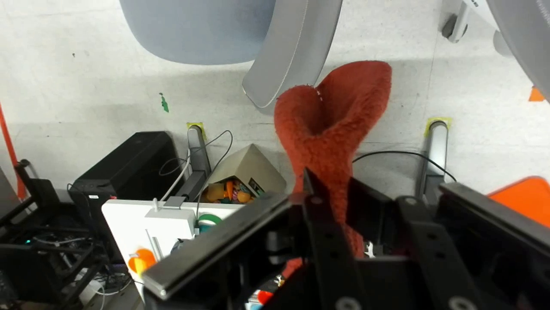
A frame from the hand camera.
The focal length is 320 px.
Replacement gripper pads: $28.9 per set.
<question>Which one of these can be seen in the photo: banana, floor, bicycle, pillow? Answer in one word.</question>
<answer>Floor</answer>
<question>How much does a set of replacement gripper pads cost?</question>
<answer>A set of replacement gripper pads costs $28.9.</answer>
<question>What is the distance between the camera and the box located at (258, 170)? Use centimetres. Answer in JSON.</question>
<answer>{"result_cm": 141}</answer>
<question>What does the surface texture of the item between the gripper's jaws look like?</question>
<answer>Soft and fuzzy</answer>
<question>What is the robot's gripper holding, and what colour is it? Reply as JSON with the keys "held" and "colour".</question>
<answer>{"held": "cloth", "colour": "red"}</answer>
